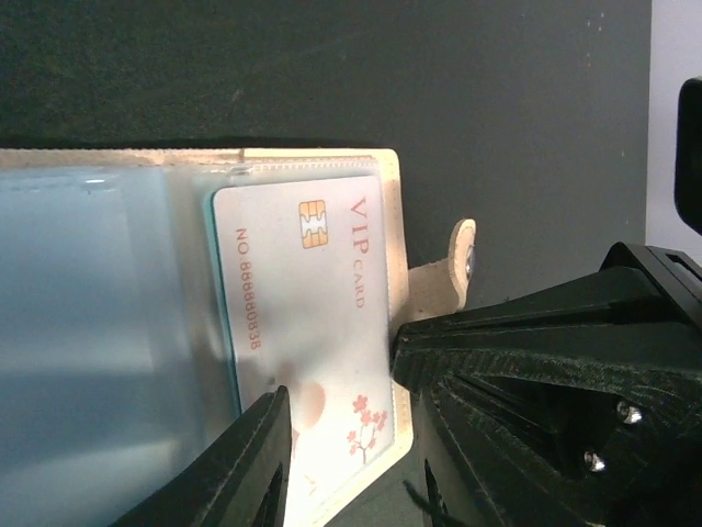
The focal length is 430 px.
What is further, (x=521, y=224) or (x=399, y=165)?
(x=521, y=224)

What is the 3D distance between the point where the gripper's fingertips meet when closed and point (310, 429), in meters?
0.02

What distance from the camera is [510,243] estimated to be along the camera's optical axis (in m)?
0.21

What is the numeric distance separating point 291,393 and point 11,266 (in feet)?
0.21

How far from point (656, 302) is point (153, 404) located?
0.14 metres

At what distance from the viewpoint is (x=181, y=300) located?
0.282 ft

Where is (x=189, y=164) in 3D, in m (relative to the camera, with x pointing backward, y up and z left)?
(-0.087, 0.021, 0.033)

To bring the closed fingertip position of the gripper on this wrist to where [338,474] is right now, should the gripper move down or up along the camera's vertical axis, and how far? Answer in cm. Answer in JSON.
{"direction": "down", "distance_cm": 2.7}

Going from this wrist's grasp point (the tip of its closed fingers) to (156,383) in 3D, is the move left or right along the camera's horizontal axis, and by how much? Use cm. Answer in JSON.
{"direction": "left", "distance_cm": 3.9}

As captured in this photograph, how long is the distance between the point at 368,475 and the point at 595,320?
0.278 ft

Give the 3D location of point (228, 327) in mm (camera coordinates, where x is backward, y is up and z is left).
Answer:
(-94, -13, 27)

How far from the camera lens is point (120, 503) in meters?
0.08

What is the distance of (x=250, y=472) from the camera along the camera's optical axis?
0.212 feet

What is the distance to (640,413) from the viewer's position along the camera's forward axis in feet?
0.36

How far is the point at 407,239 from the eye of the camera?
150mm

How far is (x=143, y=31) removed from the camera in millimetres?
82

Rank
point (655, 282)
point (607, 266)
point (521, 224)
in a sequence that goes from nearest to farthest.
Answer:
point (655, 282), point (607, 266), point (521, 224)

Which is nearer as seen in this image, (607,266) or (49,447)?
(49,447)

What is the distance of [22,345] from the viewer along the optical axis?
0.07 m

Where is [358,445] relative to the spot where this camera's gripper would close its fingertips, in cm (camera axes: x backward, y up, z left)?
(-3.1, -1.9, -0.1)

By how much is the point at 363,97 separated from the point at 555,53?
180 millimetres

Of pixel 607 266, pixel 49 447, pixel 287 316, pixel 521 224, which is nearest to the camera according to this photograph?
pixel 49 447

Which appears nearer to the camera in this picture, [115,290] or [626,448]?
[115,290]

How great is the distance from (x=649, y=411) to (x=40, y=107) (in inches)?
5.76

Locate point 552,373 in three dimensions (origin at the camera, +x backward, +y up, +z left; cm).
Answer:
(-11.4, -2.8, -5.3)

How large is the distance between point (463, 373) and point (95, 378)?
0.307ft

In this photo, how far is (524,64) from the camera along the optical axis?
217 mm
